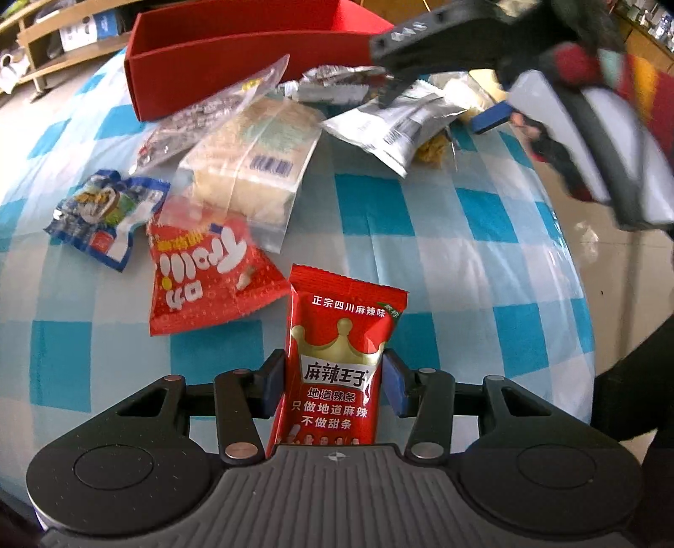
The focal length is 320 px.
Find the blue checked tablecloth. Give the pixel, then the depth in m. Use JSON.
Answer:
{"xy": [464, 270], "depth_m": 0.213}

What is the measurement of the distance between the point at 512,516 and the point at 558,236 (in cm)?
31.5

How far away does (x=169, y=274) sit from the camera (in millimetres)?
154

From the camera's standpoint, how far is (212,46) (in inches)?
7.29

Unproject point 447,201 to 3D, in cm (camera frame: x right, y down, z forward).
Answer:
(9.0, -6.8, 23.7)

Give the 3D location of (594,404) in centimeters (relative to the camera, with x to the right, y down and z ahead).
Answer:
(23.9, 11.0, 20.4)

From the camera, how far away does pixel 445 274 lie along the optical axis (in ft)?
0.687

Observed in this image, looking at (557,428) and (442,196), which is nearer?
(557,428)

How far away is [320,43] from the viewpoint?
22.3 cm

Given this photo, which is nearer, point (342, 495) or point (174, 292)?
point (342, 495)

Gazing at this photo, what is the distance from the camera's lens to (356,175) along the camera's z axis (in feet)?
0.737

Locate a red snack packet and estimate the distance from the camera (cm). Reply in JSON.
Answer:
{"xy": [337, 363], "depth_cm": 13.3}

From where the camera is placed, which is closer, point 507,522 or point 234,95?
point 507,522

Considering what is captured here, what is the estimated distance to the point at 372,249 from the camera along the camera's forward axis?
20.2cm

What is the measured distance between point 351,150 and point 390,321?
0.516 ft

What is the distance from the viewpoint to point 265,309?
0.175 m

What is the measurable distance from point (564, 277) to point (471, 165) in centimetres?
14.0

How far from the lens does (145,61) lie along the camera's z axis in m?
0.167

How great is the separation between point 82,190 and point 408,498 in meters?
0.246
